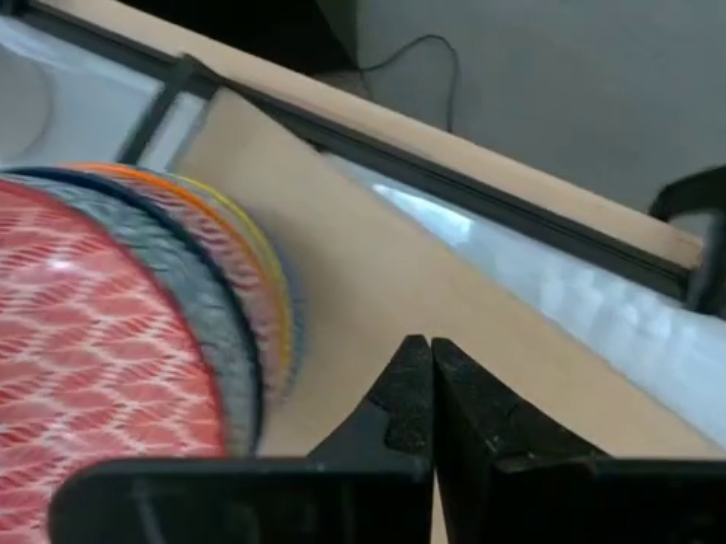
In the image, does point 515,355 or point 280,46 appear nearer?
point 515,355

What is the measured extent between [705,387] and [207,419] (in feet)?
1.170

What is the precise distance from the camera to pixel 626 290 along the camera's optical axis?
0.341 metres

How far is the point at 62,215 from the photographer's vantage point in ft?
0.402

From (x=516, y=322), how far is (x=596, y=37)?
116.1 cm

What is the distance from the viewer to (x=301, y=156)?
237 millimetres

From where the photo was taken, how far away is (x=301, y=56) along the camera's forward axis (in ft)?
3.536

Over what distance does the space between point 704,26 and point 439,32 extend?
59.5 cm

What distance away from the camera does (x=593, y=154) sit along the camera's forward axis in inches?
44.03

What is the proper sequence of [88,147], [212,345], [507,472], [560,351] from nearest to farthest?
[507,472] → [212,345] → [560,351] → [88,147]

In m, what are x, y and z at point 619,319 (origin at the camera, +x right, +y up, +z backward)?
(0.184, -0.034, -0.341)

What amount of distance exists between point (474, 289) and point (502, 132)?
103.0 cm

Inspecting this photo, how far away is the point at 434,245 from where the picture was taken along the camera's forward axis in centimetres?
22.6

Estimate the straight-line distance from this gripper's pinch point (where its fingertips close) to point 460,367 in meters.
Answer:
0.023

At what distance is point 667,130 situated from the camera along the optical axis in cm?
108.9

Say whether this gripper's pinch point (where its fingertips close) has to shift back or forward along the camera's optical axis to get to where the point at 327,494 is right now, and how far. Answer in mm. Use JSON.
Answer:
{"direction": "back", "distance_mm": 75}

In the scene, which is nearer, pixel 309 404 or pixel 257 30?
pixel 309 404

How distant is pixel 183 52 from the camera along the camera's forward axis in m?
0.399

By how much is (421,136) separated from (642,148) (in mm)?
966

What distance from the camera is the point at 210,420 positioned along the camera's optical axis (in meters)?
0.127

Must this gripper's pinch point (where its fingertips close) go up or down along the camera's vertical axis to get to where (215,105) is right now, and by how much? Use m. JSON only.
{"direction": "up", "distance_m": 0.103}

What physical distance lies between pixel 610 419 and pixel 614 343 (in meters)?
0.151

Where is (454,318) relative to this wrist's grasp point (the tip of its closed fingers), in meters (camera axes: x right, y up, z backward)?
(0.028, -0.002, -0.116)

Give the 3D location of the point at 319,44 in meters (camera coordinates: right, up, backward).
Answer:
(-0.092, 0.490, -1.051)

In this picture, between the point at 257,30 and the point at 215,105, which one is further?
the point at 257,30

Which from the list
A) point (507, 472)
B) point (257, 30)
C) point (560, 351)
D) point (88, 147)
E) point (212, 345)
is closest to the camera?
point (507, 472)

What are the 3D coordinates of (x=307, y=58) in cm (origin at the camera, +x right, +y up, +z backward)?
(-12.2, 47.7, -109.1)
